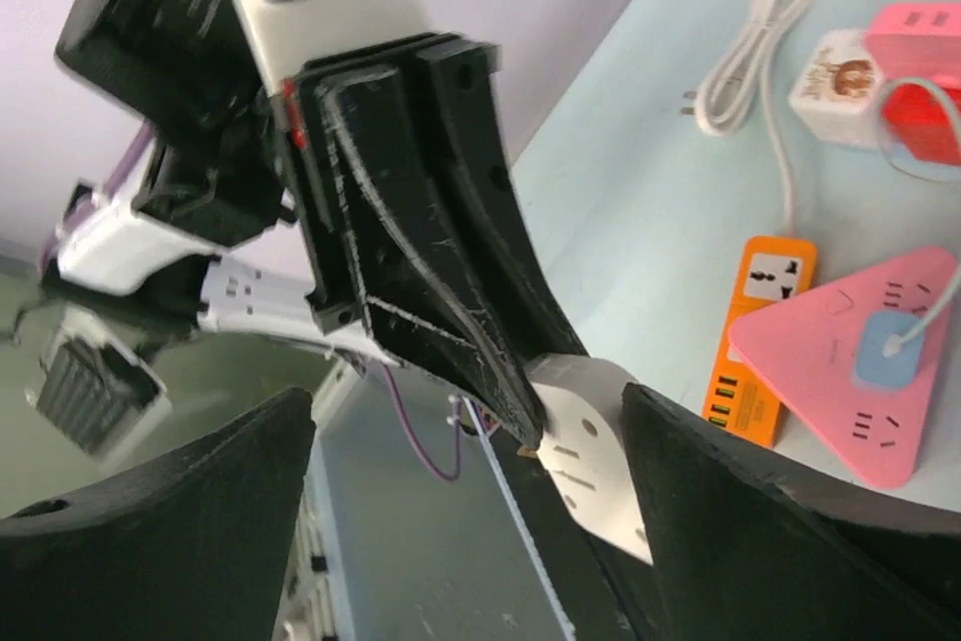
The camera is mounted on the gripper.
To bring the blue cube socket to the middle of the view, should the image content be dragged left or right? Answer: left
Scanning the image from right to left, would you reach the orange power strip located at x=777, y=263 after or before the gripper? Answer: before
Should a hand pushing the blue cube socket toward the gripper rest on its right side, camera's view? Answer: yes
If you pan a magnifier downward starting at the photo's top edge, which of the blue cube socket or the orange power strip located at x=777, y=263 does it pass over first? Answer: the orange power strip
